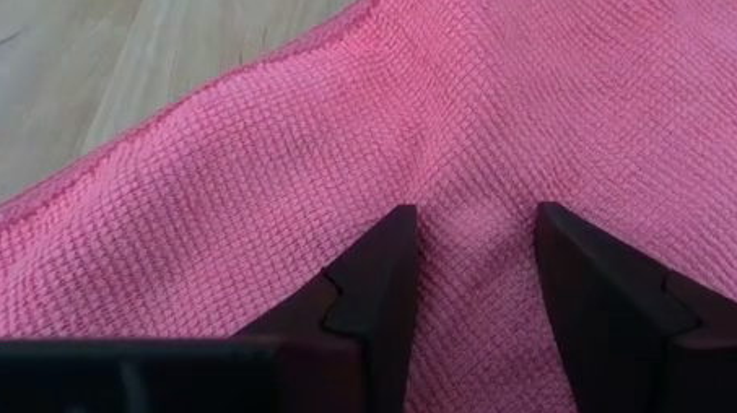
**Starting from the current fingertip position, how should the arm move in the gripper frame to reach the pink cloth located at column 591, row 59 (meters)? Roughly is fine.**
right by 0.03 meters, up by 0.03 meters, forward by 0.02 meters

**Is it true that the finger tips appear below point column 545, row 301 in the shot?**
no

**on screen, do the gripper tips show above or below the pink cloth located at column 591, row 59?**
below

